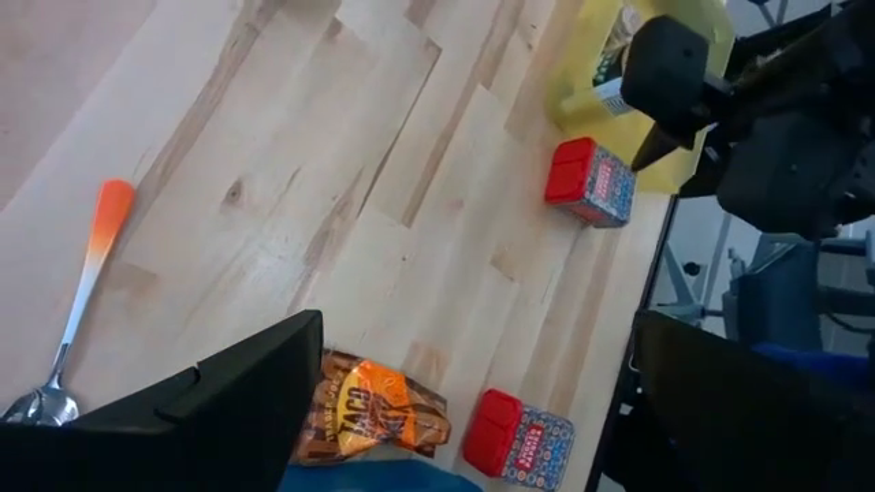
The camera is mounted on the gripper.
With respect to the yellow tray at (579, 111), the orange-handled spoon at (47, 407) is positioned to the left in the frame.
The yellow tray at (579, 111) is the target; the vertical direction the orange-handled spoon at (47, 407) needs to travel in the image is up.
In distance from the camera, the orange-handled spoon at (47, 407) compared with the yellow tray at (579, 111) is closer.
